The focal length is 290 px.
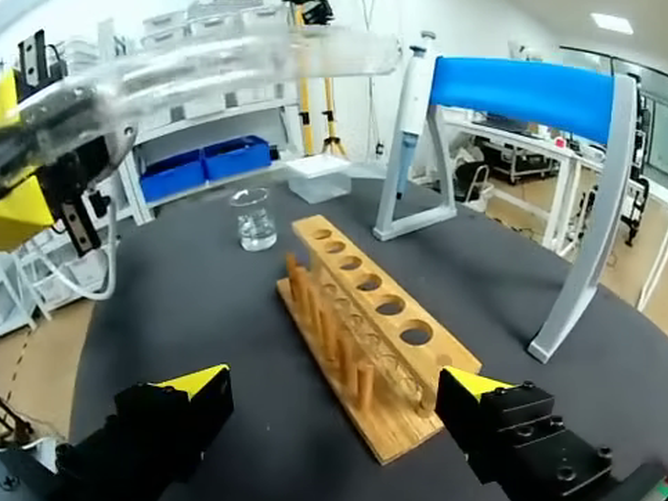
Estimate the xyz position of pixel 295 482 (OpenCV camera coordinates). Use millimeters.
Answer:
(-29, 167, 161)

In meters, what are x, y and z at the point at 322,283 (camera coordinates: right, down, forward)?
(-0.013, 0.038, 0.339)

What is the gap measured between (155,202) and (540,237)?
2714 millimetres

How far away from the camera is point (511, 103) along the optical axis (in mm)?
227

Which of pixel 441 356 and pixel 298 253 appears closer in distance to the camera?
pixel 441 356

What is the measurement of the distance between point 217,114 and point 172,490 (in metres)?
1.773

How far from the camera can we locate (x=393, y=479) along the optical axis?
0.515ft

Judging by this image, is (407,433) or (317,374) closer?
(407,433)

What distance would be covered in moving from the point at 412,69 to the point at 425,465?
0.405m

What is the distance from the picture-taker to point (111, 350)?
0.278 m

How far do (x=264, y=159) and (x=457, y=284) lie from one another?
1.643m

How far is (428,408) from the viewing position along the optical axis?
17.7cm

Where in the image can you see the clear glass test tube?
(235,61)

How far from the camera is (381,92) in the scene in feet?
7.962

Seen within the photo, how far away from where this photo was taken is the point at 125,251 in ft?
1.682

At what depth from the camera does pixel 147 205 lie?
5.104ft

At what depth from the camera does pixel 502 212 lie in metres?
2.227

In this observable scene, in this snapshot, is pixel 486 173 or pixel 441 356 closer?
pixel 441 356
